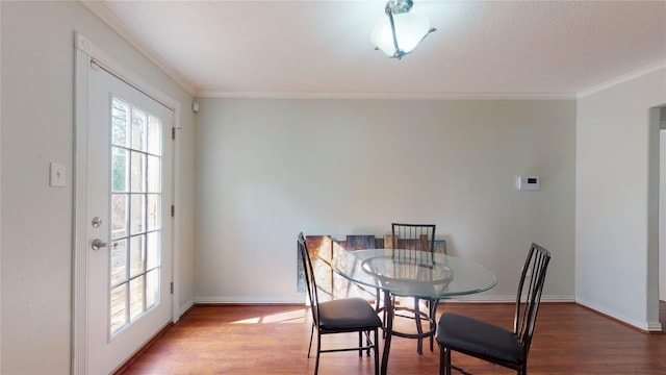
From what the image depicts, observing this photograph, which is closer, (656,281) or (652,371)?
(652,371)

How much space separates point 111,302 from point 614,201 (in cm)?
453

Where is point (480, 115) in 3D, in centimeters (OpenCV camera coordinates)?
(170, -84, 298)

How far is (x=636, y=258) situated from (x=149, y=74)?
472cm

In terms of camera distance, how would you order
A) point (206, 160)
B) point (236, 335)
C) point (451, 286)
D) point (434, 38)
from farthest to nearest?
1. point (206, 160)
2. point (236, 335)
3. point (434, 38)
4. point (451, 286)

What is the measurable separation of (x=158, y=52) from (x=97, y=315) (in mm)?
1972

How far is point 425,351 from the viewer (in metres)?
2.09

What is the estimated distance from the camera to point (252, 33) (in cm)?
183

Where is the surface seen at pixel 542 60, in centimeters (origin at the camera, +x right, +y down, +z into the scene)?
(182, -109, 223)

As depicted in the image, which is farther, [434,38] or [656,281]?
[656,281]

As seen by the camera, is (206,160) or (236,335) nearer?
(236,335)

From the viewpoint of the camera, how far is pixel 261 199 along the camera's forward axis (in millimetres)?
2938

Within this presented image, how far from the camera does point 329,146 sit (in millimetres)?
2959

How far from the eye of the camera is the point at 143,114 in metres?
2.08

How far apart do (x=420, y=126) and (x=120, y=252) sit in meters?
3.01

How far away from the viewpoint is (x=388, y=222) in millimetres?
2971

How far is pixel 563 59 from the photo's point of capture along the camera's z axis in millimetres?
2221

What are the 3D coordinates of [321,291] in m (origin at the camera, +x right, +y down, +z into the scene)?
(-0.13, 1.14, 2.85)

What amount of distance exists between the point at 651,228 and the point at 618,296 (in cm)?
75

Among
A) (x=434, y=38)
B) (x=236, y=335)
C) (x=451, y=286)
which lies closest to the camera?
(x=451, y=286)

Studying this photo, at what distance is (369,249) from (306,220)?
793 mm

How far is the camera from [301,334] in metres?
2.34

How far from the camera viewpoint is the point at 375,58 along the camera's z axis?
86.0 inches
